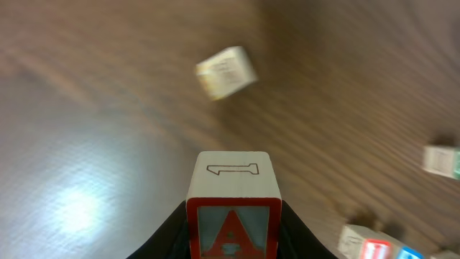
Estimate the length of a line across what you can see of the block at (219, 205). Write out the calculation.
True span ≈ 2.9 cm
Edge pixels: (186, 205), (281, 205)
Span in pixels = 281 - 186 = 95 px
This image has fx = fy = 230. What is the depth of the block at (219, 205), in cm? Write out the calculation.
Distance from the camera = focal length × true span / span in pixels = 230 × 2.9 / 95 = 7.0 cm
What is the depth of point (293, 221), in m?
0.073
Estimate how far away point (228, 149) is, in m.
0.214
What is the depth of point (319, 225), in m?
0.243
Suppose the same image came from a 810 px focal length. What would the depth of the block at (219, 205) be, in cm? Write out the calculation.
Distance from the camera = focal length × true span / span in pixels = 810 × 2.9 / 95 = 24.7 cm
